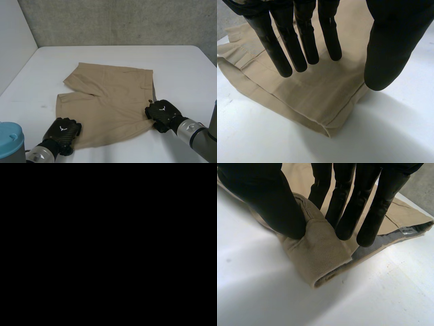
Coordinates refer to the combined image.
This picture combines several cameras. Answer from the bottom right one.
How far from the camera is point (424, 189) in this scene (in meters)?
0.573

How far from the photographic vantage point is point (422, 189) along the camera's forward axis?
1.892ft

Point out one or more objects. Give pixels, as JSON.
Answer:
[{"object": "shorts", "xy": [319, 251]}]

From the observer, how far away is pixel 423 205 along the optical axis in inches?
23.09
